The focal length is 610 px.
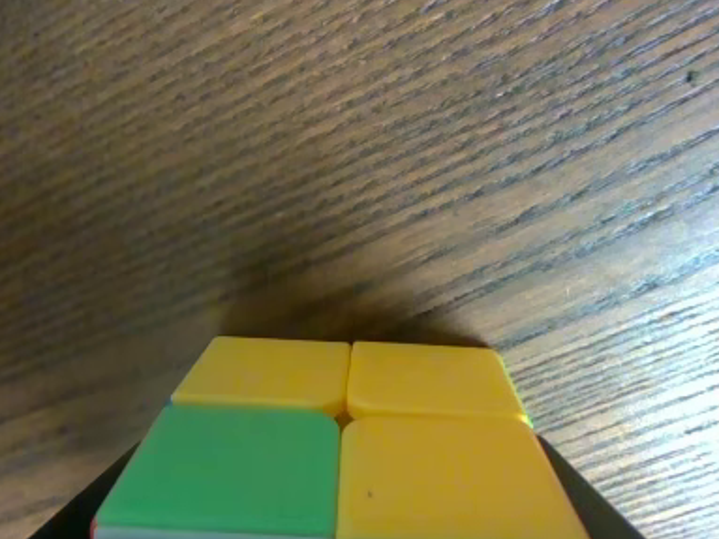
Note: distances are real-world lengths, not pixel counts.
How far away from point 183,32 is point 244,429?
0.06 metres

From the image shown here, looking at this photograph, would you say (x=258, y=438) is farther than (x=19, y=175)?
No

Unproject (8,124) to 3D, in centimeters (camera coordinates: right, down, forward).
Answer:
(-6.1, -2.5, 10.0)

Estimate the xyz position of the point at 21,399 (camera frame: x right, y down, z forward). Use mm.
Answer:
(-65, 25, 114)

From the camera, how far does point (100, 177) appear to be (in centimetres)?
10.1

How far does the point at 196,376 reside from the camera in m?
0.09

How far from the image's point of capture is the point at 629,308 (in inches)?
4.04

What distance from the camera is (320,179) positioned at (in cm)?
9.9

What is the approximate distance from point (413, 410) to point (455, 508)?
0.76 inches

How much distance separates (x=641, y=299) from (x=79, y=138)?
97mm

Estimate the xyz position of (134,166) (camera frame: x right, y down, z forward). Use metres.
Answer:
(-0.038, -0.018, 0.101)

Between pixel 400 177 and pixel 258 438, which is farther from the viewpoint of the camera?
pixel 400 177

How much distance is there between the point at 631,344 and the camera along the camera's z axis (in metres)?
0.10

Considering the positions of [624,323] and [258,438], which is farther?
[624,323]

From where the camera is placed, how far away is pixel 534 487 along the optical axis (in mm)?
69

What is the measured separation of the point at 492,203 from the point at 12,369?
0.307 feet

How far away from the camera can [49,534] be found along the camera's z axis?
2.52 inches

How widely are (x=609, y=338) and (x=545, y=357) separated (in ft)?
0.04

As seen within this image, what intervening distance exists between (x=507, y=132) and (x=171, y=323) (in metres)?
0.07

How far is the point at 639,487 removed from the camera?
0.11m

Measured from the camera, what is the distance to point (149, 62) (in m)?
0.10
